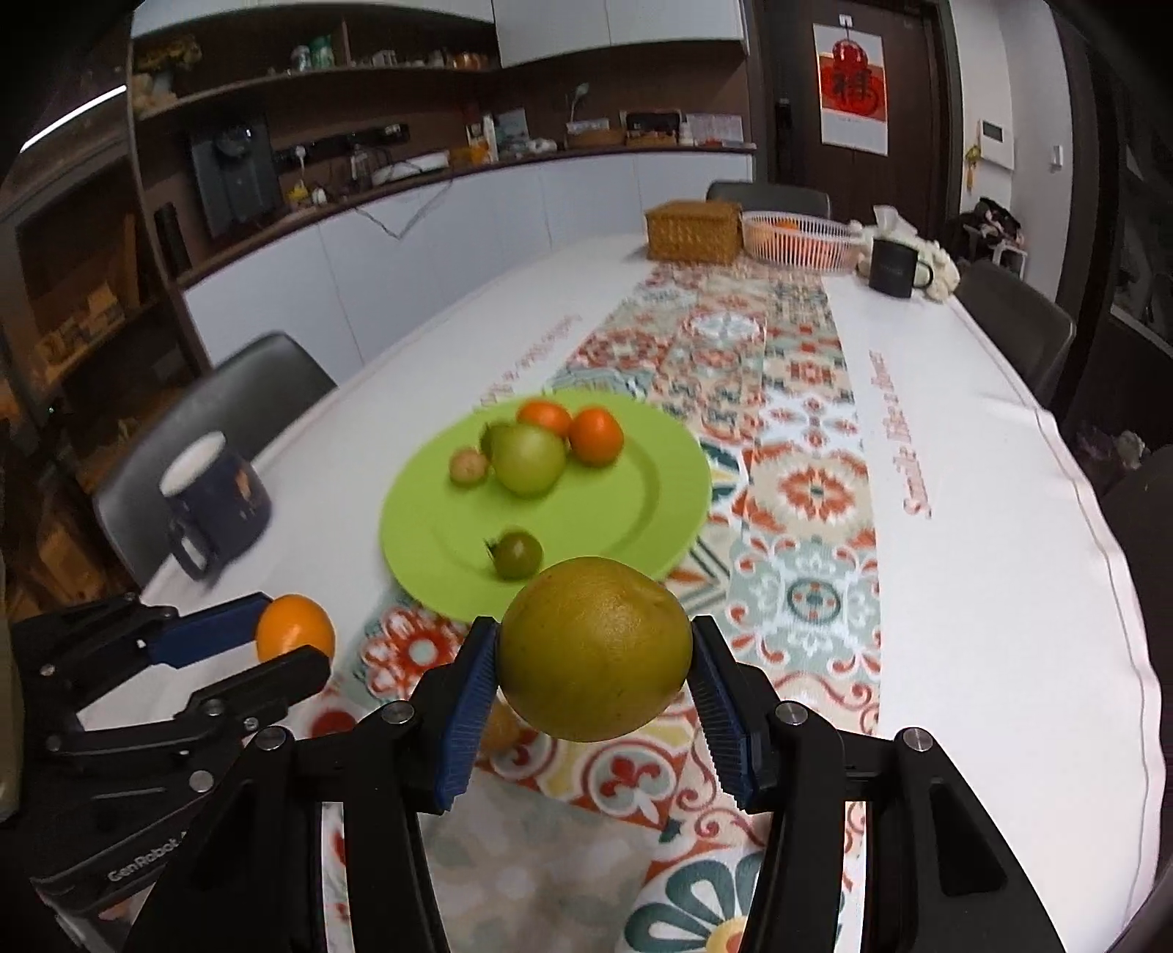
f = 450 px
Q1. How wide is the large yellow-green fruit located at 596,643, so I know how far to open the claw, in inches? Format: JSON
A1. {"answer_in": 1.8}

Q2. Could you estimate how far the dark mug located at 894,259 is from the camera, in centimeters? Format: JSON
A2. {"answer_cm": 54.2}

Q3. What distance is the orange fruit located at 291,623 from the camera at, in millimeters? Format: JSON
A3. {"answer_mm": 126}

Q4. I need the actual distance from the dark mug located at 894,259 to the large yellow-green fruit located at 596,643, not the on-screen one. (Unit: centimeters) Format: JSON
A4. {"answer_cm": 79.5}

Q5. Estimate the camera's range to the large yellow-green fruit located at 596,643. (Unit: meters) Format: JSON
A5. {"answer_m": 0.097}

